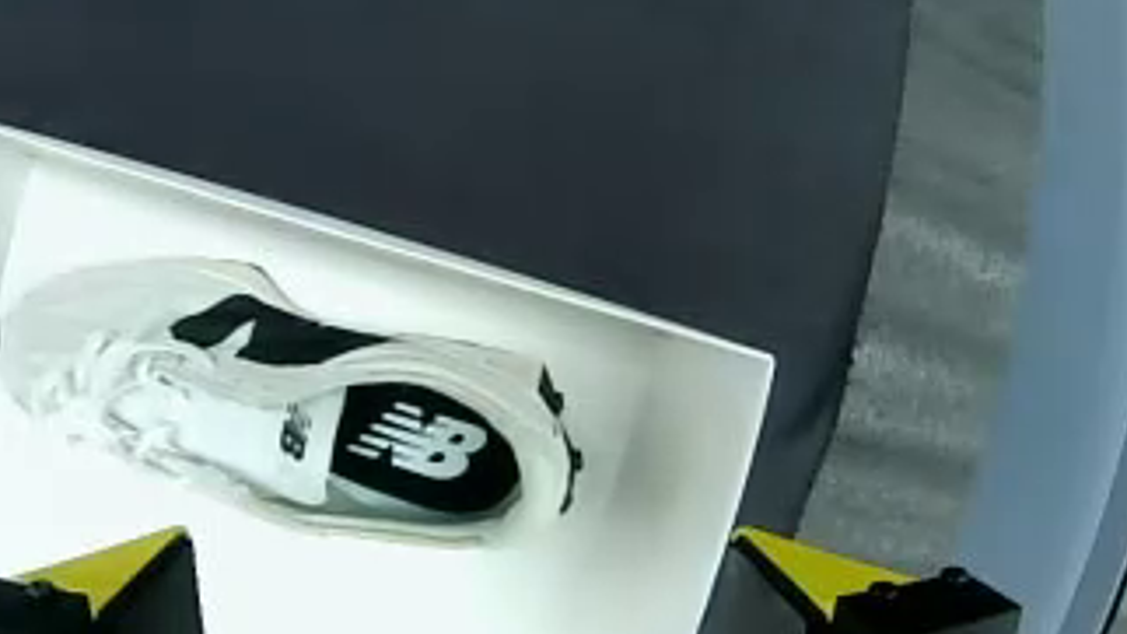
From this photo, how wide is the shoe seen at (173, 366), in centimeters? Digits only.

8.3

